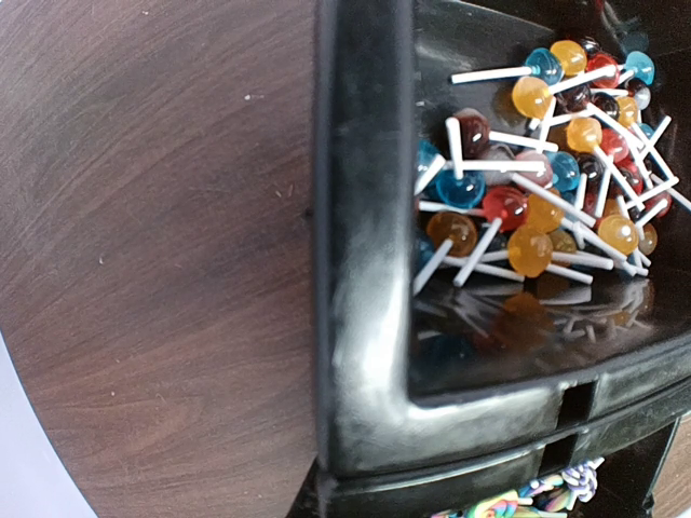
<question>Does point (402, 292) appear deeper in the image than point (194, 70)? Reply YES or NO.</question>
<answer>NO</answer>
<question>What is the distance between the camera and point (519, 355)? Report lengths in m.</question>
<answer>approx. 0.053 m</answer>
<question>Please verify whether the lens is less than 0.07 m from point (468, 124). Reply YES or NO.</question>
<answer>NO</answer>
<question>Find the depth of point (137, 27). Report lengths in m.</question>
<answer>approx. 0.171 m</answer>
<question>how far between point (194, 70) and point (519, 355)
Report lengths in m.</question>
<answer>approx. 0.210 m</answer>
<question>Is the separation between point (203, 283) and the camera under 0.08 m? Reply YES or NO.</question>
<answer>NO</answer>
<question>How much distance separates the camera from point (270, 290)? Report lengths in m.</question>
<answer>approx. 0.180 m</answer>
